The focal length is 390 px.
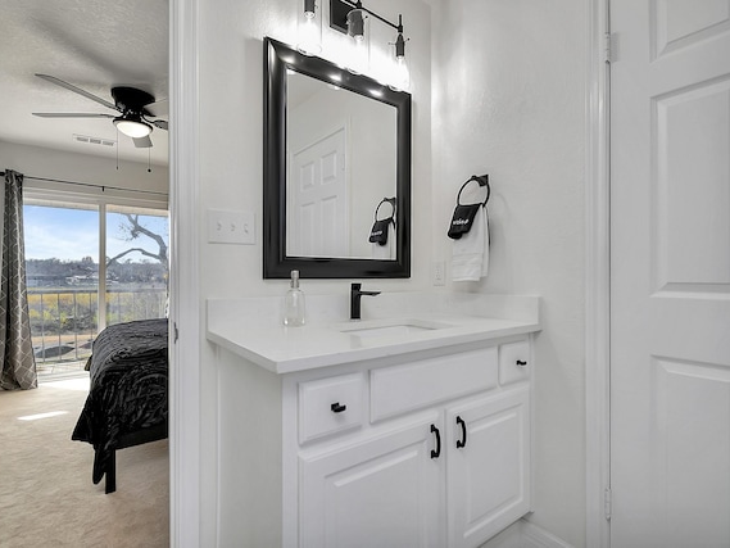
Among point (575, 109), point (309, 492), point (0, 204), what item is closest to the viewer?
point (309, 492)

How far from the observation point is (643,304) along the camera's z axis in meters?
1.29

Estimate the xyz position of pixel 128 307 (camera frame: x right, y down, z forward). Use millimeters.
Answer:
(-2908, 412, 4774)

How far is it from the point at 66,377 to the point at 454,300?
15.4 feet

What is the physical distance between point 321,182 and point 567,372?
1.19 m

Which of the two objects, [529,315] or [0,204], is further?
[0,204]

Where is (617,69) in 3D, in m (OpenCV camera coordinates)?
(0.86, -0.69, 1.34)

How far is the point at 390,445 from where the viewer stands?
1.07m

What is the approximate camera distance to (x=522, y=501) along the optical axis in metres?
1.48

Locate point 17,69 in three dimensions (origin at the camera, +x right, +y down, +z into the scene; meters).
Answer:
(-2.40, -1.41, 2.67)

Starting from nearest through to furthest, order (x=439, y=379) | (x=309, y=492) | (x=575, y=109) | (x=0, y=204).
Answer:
(x=309, y=492), (x=439, y=379), (x=575, y=109), (x=0, y=204)

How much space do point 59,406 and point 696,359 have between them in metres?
4.45

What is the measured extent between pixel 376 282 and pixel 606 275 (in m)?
0.87

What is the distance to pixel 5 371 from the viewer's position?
388cm

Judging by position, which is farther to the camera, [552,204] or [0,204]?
[0,204]

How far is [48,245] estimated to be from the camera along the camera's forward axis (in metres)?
4.34

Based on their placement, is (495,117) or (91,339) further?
(91,339)

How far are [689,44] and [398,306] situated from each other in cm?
133

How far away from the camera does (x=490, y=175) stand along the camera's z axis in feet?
5.62

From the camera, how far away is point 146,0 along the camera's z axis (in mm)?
2032

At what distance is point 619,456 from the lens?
1.35 meters

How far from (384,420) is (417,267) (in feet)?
3.11

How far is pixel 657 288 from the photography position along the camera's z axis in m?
1.26
